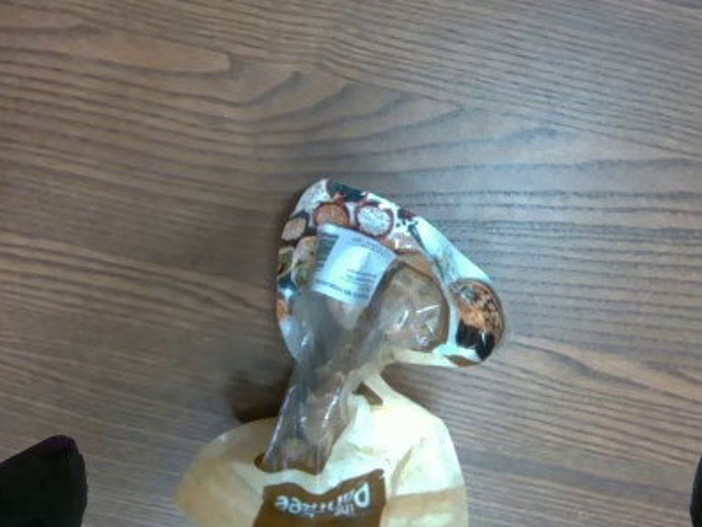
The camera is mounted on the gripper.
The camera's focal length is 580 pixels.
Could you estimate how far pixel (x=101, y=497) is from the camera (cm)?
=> 34.7 cm
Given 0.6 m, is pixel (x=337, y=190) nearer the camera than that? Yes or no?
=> Yes
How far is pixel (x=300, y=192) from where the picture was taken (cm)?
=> 32.8 cm
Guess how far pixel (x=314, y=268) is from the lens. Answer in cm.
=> 29.5 cm
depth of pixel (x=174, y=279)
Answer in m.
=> 0.335 m
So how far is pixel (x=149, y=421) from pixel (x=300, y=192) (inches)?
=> 6.3 in
